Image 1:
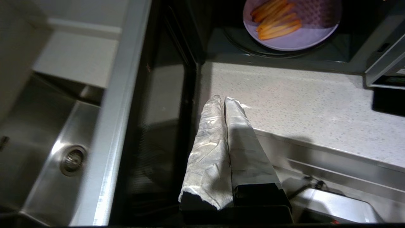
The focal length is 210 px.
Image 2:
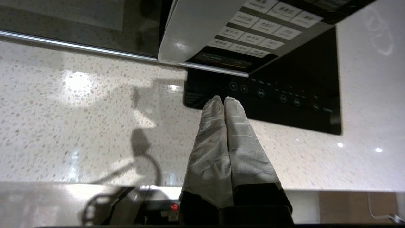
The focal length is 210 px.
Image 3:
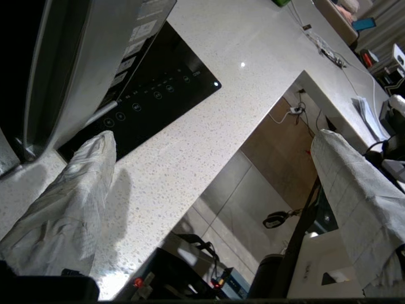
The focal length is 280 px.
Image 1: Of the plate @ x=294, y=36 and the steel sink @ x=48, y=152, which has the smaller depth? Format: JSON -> {"answer": "plate"}
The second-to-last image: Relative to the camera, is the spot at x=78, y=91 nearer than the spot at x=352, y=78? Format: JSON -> {"answer": true}
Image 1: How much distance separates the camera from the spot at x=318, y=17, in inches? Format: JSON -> {"answer_in": 17.0}
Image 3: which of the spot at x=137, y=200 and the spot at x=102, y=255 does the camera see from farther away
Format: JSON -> {"answer": "spot at x=137, y=200"}
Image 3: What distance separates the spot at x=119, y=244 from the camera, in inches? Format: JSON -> {"answer_in": 10.5}
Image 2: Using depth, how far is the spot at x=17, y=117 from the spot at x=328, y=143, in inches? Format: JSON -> {"answer_in": 17.9}
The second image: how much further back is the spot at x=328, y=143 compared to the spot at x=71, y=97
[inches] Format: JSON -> {"answer_in": 6.3}
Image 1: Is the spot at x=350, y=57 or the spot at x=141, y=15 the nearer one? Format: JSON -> {"answer": "spot at x=141, y=15"}
